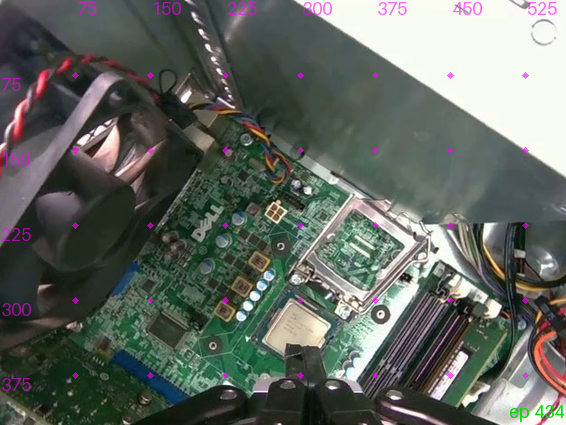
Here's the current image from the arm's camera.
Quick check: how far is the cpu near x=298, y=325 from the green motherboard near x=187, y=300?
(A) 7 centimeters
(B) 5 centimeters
(A) 7 centimeters
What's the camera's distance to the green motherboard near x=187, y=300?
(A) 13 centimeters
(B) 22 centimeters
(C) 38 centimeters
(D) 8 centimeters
(B) 22 centimeters
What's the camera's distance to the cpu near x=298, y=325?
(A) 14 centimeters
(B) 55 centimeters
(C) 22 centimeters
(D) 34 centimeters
(C) 22 centimeters
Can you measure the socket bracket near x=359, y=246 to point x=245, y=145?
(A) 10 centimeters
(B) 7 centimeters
(A) 10 centimeters
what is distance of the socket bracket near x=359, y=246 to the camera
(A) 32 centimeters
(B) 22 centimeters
(B) 22 centimeters
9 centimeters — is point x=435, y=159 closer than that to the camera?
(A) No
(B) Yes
(A) No
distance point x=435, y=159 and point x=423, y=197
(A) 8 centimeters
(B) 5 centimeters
(B) 5 centimeters
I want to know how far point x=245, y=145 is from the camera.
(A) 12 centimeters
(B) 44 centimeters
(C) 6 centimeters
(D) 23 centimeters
(D) 23 centimeters
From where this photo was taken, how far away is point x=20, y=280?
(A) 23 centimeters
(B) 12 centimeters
(B) 12 centimeters
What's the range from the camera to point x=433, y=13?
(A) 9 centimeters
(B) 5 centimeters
(A) 9 centimeters
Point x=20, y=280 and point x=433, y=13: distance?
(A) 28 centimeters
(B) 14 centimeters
(B) 14 centimeters
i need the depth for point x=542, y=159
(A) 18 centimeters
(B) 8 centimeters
(B) 8 centimeters
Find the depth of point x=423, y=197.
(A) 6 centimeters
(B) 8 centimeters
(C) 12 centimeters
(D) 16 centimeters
(D) 16 centimeters
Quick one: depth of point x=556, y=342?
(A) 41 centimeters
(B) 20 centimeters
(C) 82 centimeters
(B) 20 centimeters
